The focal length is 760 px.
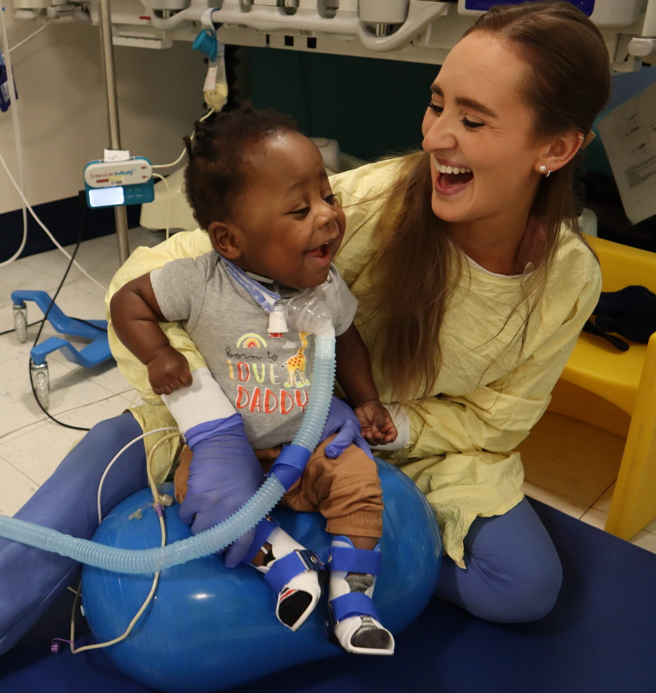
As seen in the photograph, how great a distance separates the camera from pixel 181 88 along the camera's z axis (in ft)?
9.66

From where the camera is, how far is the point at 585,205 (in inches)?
81.0

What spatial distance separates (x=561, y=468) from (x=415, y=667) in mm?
719

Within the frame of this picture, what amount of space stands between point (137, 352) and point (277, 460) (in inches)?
10.4

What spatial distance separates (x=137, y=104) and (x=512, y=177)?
2.09 m

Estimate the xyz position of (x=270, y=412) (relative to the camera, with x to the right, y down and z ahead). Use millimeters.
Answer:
(-84, 95, 1102)

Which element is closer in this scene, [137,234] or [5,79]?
[5,79]

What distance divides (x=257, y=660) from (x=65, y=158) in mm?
2114

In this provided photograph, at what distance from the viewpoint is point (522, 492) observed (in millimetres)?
1309

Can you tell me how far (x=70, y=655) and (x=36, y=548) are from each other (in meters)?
0.19

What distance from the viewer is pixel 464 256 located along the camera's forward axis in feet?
4.00

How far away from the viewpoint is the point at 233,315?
1.10 m

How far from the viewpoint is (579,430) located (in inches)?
74.1

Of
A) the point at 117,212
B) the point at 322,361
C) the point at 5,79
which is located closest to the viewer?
the point at 322,361

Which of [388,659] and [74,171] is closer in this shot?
[388,659]

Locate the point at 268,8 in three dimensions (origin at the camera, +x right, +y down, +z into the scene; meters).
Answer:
(-0.14, -0.79, 1.78)

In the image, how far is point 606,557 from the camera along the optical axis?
1.42m

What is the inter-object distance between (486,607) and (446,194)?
66cm

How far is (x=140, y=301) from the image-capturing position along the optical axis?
1.10 m

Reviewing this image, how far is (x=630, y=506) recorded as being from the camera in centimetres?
147

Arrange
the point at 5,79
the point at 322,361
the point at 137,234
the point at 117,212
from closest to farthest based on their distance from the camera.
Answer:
1. the point at 322,361
2. the point at 117,212
3. the point at 5,79
4. the point at 137,234

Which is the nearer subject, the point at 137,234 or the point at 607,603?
the point at 607,603

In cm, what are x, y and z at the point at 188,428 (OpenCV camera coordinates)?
(-20, 12, 108)
